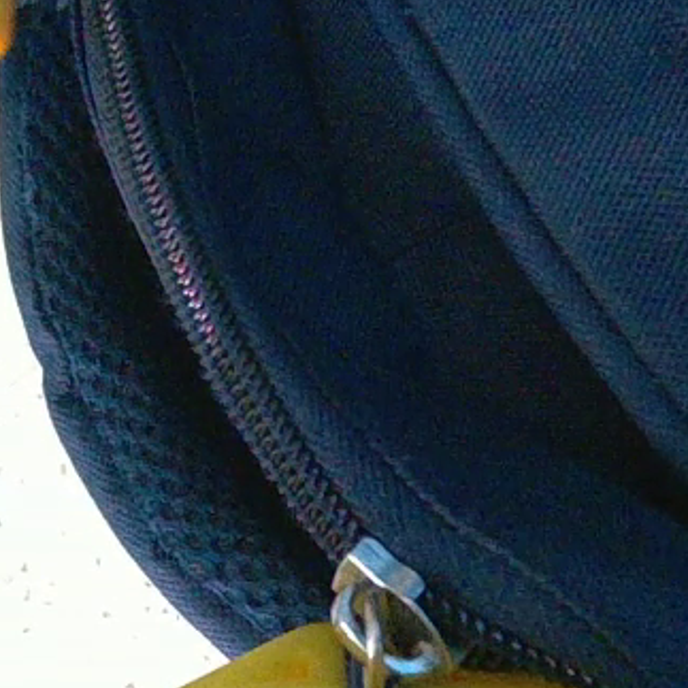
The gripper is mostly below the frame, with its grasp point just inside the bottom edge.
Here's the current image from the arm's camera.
If the end effector travels 1.1 cm straight along where it's pointed, does it stop short of the bag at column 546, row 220?
Yes

how do i move the hand so it points straight at the bag, left/right and up/down
1.9 cm to the right / 4.5 cm up

